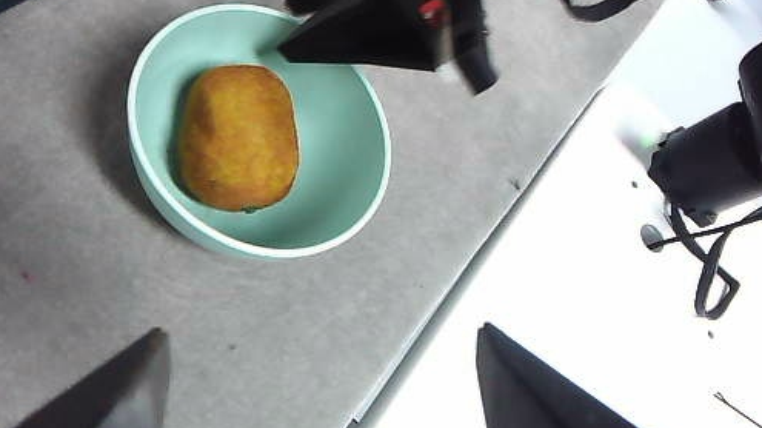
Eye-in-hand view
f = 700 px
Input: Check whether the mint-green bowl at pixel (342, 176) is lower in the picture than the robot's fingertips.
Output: no
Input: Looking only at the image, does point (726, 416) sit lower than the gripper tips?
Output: yes
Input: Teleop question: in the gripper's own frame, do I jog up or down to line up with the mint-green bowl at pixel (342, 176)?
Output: down
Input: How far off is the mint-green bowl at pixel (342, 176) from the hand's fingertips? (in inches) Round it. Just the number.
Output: 9
